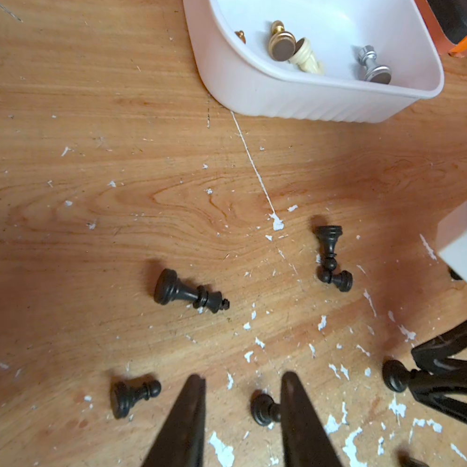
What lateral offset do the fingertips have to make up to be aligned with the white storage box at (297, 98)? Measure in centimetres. right: 4 cm
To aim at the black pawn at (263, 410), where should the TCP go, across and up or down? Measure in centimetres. right: 1 cm and down: 9 cm
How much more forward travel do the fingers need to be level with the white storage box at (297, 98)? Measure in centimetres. 19 cm
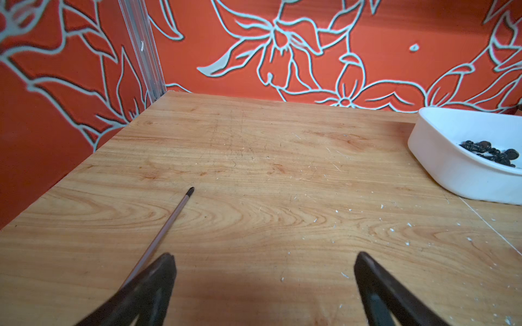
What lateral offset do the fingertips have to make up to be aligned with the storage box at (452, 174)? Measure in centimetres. right: 26 cm
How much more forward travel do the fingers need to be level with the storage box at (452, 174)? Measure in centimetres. 15 cm
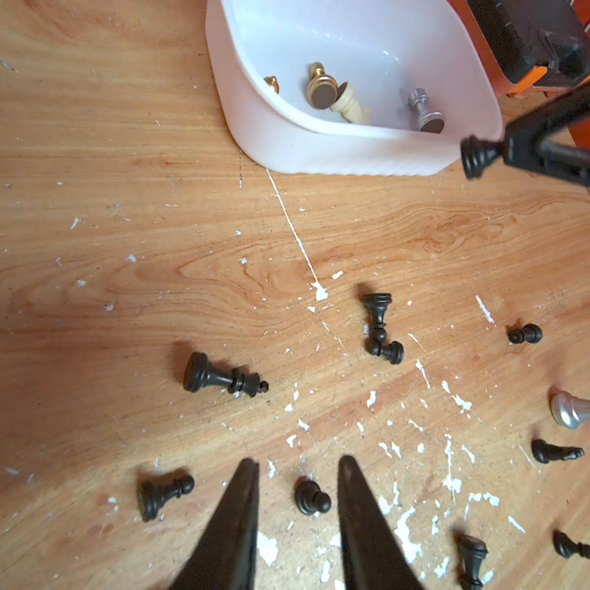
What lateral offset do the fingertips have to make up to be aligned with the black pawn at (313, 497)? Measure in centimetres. right: 1 cm
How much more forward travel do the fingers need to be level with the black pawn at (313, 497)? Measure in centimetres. 5 cm
